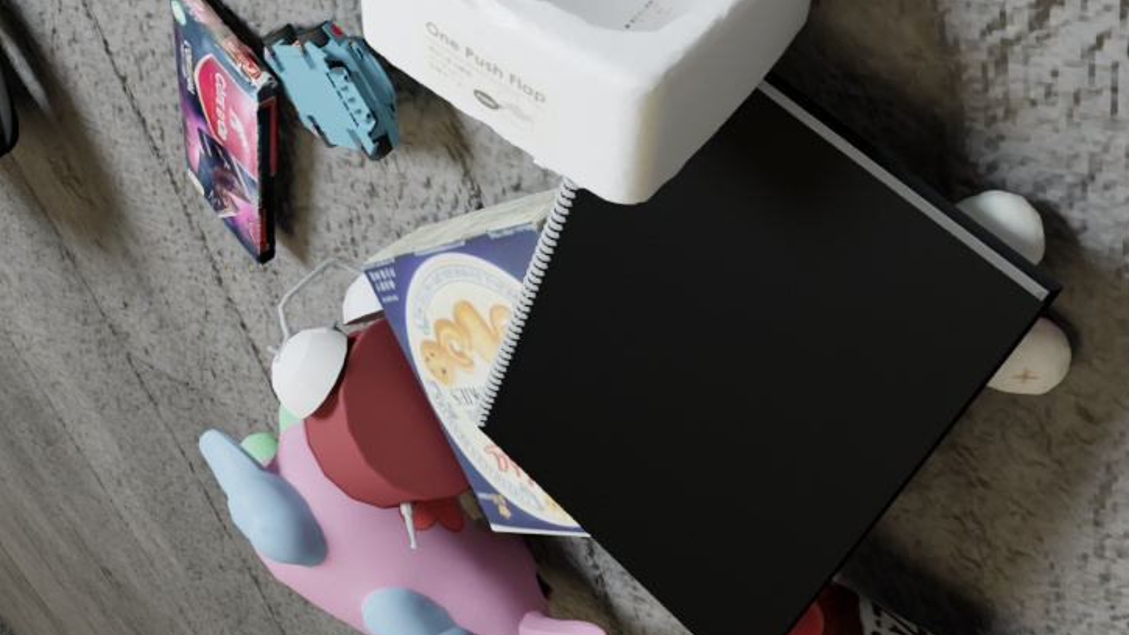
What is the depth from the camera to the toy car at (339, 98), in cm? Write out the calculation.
Opposite edges: (305, 26), (378, 160)
Actual size across the line of sight ≈ 6.5 cm
Size in pixels = √((378 - 305)² + (160 - 26)²) = 153 px
Focal length ≈ 1430 px
Depth = focal length × actual size / size in pixels = 1430 × 6.5 / 153 = 60.8 cm
